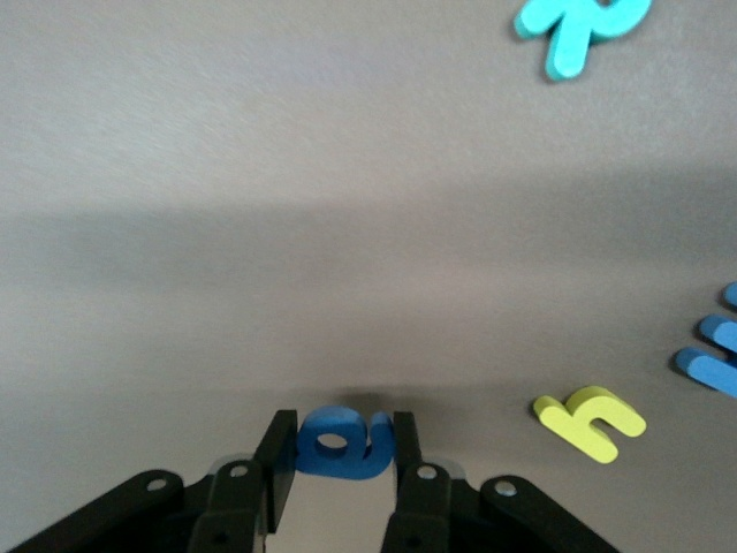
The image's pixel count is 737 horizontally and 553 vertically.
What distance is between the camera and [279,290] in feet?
0.552

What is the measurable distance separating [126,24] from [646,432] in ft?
0.777

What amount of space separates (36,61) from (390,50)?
0.124 metres

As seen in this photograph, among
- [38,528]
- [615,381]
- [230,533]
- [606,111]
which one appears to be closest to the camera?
[230,533]

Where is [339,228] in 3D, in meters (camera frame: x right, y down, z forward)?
(-0.012, -0.019, 0.160)

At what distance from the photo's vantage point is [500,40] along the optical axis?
0.139 metres

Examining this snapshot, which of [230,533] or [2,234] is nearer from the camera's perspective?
[230,533]

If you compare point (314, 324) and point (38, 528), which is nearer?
point (314, 324)

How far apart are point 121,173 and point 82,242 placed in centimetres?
3.3

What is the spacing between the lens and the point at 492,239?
0.509 ft

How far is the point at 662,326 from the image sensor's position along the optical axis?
157 mm

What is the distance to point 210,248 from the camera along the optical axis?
16.7cm

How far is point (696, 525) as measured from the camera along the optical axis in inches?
6.93

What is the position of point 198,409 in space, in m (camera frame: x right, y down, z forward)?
(-0.072, 0.054, 0.186)

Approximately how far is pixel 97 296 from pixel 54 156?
0.055m

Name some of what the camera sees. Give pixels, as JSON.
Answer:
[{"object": "blue lowercase letter", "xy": [342, 442]}]

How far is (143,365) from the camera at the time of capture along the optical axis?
0.183 meters

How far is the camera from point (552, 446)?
174 mm
